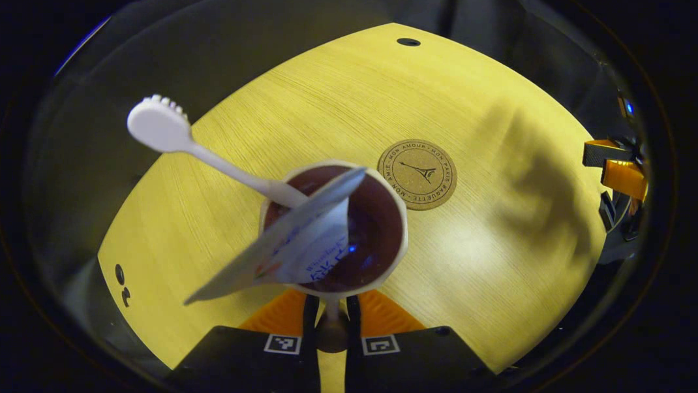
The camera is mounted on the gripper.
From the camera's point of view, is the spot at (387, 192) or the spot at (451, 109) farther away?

the spot at (451, 109)

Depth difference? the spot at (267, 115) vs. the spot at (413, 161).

around 0.038 m

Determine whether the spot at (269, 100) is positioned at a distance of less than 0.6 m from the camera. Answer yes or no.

yes

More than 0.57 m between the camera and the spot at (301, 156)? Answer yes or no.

no

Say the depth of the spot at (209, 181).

around 0.239 m

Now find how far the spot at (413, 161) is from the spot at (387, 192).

around 0.137 m

